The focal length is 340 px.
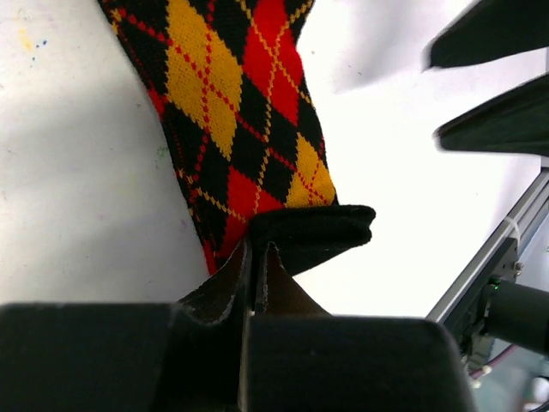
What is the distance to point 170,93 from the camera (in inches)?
4.59

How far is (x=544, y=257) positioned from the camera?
579 mm

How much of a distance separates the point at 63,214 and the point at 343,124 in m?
0.15

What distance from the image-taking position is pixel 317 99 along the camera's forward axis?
0.579 feet

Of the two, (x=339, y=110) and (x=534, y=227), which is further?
(x=534, y=227)

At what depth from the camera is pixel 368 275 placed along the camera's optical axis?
0.23 meters

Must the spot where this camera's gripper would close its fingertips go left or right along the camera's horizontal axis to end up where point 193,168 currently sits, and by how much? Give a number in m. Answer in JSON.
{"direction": "left", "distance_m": 0.024}

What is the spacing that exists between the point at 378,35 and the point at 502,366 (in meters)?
0.53

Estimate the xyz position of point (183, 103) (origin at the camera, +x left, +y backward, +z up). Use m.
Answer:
(0.032, -0.120, 0.037)

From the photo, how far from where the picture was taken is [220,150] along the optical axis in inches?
5.17

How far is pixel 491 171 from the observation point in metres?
0.36

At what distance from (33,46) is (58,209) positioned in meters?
0.05

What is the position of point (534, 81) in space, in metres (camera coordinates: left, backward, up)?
(-0.075, -0.095, 0.036)

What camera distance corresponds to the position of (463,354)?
1.171 feet

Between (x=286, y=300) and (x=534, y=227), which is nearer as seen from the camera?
(x=286, y=300)

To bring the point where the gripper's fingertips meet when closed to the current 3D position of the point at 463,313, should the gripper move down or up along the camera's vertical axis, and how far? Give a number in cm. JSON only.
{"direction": "down", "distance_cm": 8.6}

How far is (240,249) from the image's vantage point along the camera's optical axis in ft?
0.42

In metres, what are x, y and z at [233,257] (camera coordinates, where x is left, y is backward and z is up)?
(0.014, -0.120, -0.018)

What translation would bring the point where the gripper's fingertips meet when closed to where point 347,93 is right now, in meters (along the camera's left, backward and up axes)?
(-0.049, -0.042, 0.083)

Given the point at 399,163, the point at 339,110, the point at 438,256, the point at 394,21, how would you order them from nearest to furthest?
the point at 339,110 < the point at 394,21 < the point at 399,163 < the point at 438,256

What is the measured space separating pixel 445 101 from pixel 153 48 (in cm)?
24.2

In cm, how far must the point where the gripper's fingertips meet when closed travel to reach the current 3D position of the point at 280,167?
3.7

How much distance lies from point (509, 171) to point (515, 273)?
13.6cm

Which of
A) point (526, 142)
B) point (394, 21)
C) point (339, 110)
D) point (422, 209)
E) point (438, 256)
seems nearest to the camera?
point (526, 142)

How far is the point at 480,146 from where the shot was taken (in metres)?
0.11

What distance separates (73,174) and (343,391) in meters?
0.11
